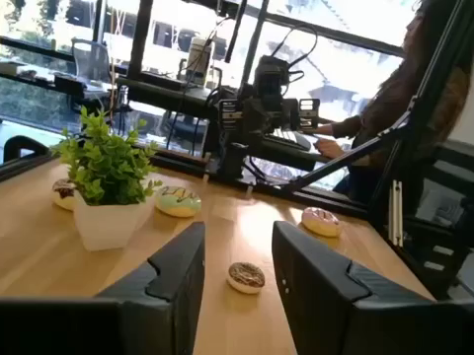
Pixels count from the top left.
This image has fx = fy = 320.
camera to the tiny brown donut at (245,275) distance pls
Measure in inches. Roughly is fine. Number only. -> 17
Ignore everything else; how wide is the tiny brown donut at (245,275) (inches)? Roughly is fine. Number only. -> 2
